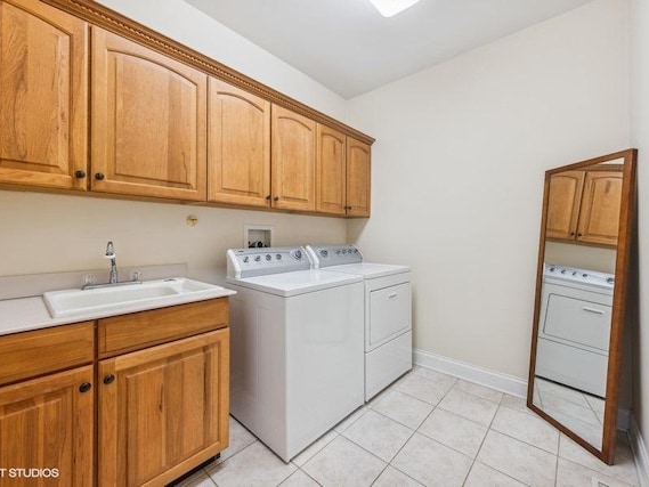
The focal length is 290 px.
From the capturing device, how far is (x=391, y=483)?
1365 millimetres

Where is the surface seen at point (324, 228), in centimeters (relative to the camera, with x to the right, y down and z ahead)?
(0, -15, 287)

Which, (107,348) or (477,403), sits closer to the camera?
(107,348)

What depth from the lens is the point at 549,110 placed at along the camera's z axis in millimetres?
1949

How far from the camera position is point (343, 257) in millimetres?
2644

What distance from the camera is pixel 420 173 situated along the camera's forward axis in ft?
8.37

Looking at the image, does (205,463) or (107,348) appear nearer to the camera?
(107,348)

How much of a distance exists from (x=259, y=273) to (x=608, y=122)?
2353 millimetres

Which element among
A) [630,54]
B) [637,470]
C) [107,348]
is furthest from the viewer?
[630,54]

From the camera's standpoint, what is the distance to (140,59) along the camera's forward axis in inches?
55.3

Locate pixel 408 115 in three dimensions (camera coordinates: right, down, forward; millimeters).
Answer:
(760, -1150, 2614)

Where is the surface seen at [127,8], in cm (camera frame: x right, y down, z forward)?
(-109, -130, 162)

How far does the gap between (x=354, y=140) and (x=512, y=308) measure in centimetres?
189

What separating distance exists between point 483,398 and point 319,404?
125cm

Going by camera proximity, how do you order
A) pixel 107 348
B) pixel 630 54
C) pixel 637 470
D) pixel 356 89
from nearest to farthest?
pixel 107 348, pixel 637 470, pixel 630 54, pixel 356 89

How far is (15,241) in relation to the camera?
1.33 m

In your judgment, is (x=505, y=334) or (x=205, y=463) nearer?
(x=205, y=463)

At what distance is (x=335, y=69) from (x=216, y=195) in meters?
1.68

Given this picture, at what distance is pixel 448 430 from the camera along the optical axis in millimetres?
1728

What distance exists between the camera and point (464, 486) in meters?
1.34

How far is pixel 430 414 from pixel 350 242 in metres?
1.72

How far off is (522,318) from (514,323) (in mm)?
65

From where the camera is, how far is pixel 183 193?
1.56 metres
